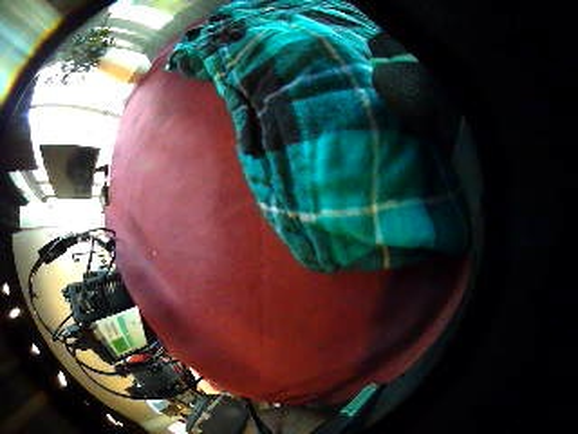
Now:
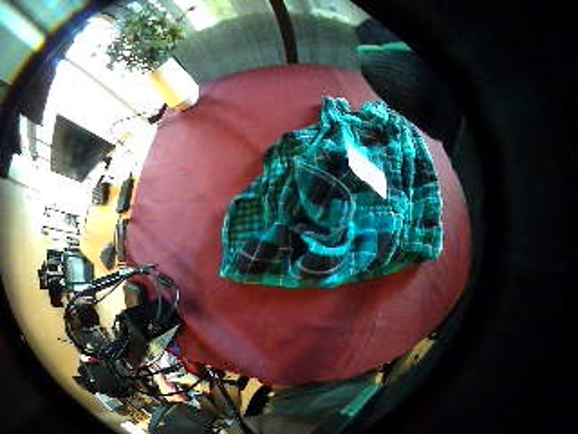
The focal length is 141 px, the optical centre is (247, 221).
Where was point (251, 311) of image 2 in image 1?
[231, 204]
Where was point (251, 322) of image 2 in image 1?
[236, 224]
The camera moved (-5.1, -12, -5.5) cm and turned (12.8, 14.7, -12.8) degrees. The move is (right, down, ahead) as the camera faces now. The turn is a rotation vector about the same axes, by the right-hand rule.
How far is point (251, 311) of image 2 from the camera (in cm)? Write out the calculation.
Match in image 1: (231, 204)
Lens distortion: too large to triangulate
Depth ≈ 17.4 cm
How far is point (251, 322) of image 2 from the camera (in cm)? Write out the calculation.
Match in image 1: (236, 224)
Lens distortion: too large to triangulate
Depth ≈ 17.1 cm
